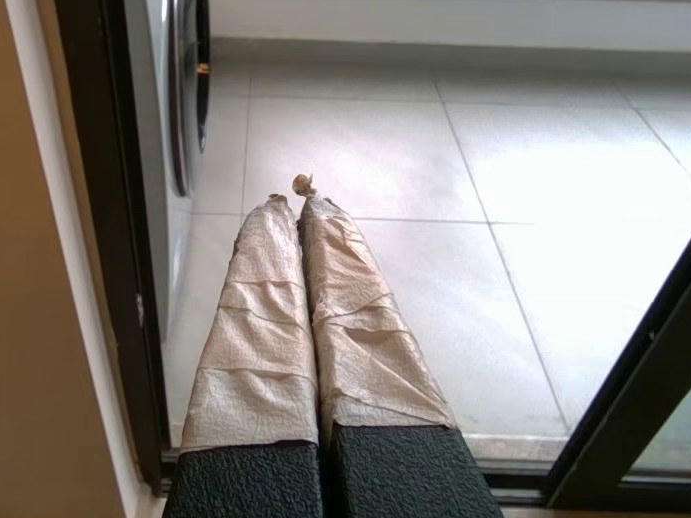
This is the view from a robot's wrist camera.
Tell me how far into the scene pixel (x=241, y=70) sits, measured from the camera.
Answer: 6.6 feet
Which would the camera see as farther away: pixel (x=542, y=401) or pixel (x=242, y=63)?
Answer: pixel (x=242, y=63)
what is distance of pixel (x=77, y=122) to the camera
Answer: 1.7 feet
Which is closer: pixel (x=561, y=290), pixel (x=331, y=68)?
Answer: pixel (x=561, y=290)
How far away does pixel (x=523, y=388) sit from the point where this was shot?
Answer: 4.2 feet
